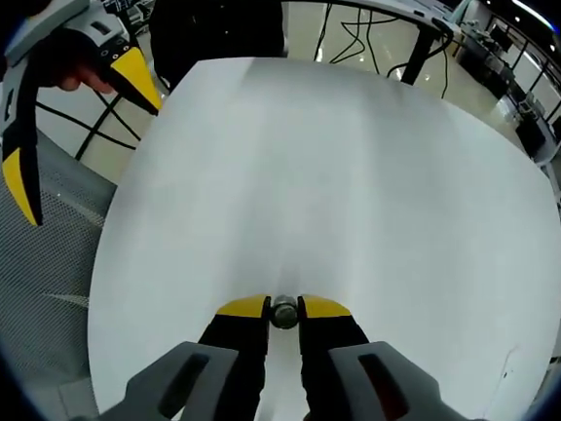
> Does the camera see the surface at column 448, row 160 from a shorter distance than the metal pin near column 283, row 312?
No
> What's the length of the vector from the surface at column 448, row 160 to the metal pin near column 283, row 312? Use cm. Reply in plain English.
The actual distance between the surface at column 448, row 160 and the metal pin near column 283, row 312 is close to 27.3 centimeters.
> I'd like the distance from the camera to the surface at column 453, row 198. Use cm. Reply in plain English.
The surface at column 453, row 198 sits 18.1 centimeters from the camera.
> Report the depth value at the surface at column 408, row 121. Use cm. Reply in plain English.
Looking through the camera, the surface at column 408, row 121 is about 22.3 centimeters away.
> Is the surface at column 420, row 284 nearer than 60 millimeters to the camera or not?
No
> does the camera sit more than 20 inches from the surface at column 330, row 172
No
